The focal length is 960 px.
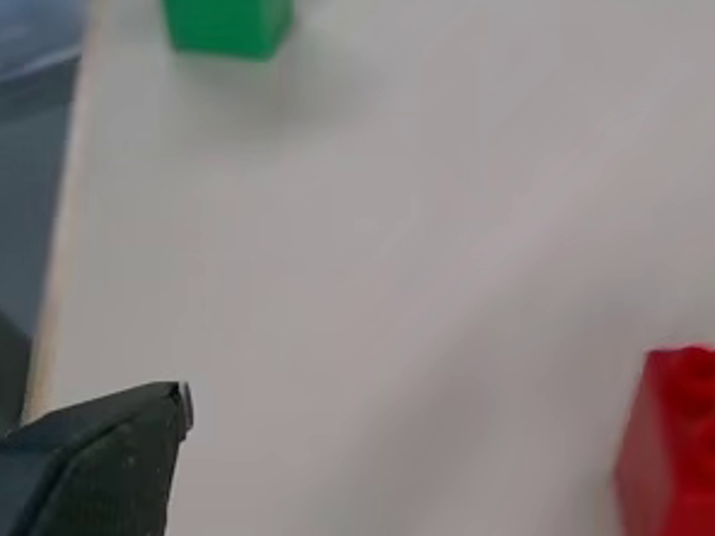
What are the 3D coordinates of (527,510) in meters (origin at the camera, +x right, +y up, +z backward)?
(0.034, -0.048, -0.185)

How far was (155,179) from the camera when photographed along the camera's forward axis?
0.861 feet

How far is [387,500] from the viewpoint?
187 mm

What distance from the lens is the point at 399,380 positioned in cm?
21.0

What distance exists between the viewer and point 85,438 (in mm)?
81

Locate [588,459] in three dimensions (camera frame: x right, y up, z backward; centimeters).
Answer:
(4.8, -4.0, -19.2)

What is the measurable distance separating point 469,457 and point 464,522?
0.60 inches

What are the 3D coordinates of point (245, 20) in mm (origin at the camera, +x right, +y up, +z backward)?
(-32, 73, -292)

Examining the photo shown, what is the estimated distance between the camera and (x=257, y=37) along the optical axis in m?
0.296

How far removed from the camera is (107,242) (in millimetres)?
246

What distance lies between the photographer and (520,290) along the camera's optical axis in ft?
0.746

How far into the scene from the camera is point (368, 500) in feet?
0.615

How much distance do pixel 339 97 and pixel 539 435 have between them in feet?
0.431

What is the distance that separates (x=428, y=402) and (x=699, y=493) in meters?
0.072

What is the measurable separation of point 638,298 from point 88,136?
0.513 ft

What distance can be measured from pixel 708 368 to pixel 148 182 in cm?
16.0

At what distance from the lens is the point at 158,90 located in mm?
292

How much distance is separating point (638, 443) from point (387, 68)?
0.165m
